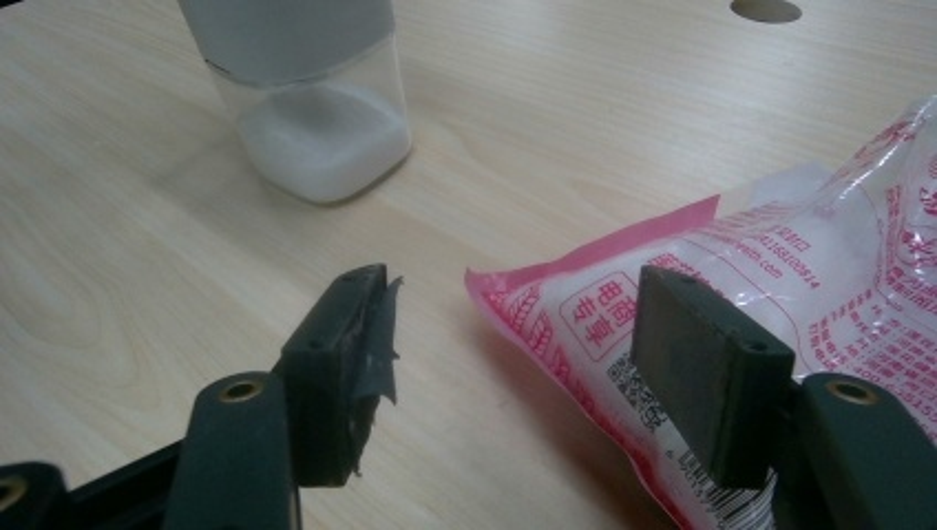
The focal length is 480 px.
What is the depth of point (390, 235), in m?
0.228
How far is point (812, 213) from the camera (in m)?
0.145
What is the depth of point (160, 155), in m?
0.280
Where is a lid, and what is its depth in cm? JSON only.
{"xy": [270, 40], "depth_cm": 17.3}
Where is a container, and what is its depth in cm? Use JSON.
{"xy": [301, 54], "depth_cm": 18.0}
